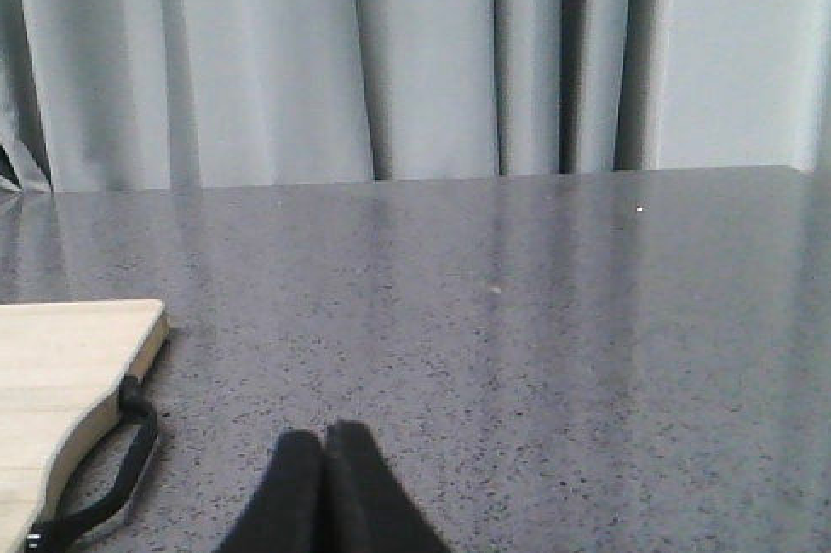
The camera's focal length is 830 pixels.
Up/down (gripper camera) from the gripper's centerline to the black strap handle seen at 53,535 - Down.
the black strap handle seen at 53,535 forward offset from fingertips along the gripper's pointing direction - 0.118 meters.
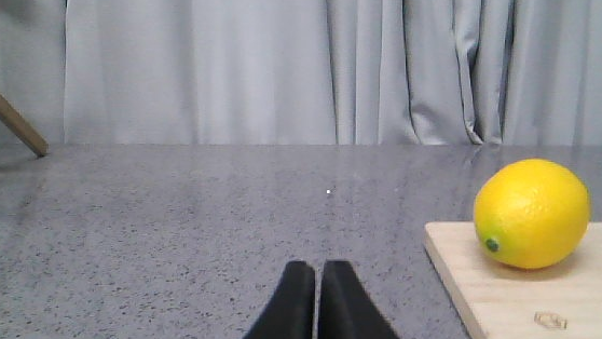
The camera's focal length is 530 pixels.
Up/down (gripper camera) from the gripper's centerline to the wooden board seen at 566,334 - Down.
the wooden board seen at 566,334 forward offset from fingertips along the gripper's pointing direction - 0.133 meters.
